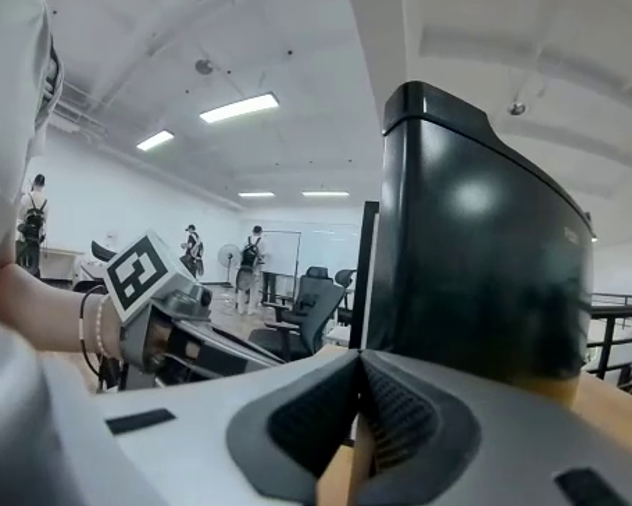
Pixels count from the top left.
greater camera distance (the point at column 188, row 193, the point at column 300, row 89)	The point at column 188, row 193
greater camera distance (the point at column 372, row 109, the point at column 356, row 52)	The point at column 372, row 109
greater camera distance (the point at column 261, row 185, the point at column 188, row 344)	The point at column 261, row 185
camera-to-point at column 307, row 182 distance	20.9 ft
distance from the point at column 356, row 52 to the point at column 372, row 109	3.8 ft
